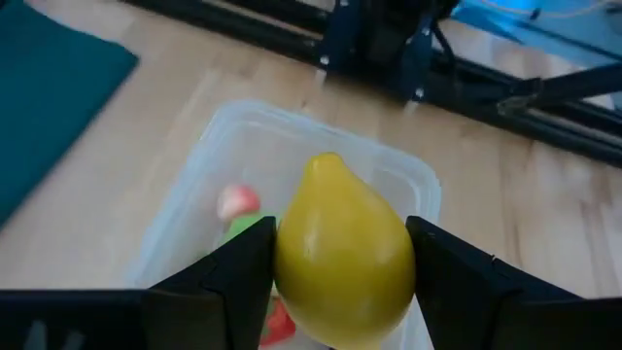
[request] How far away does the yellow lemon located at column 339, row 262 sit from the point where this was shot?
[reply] 8.3 cm.
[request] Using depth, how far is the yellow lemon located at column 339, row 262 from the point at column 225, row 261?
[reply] 2.9 cm.
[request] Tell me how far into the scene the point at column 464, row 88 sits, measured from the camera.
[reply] 34.5 cm.
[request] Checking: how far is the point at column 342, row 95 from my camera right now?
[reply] 34.0 cm.
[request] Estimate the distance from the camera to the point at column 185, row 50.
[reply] 32.8 cm.
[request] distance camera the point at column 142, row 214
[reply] 24.6 cm.
